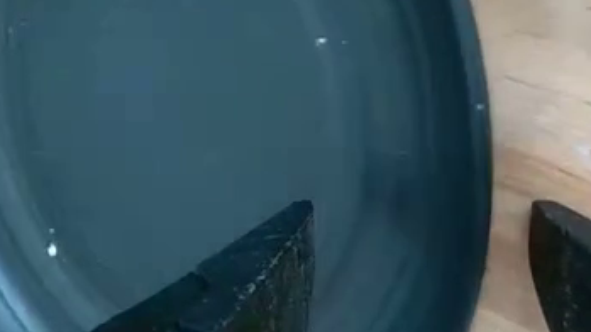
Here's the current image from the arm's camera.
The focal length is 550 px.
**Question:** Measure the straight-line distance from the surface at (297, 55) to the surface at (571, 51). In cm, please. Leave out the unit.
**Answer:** 6.0

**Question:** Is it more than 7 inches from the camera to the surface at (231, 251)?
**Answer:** No.

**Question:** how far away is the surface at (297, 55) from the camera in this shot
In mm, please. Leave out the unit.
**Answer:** 126

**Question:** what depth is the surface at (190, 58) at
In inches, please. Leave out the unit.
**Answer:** 5.7

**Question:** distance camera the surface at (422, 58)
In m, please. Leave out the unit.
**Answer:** 0.109

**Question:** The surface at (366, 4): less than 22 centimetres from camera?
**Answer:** Yes.

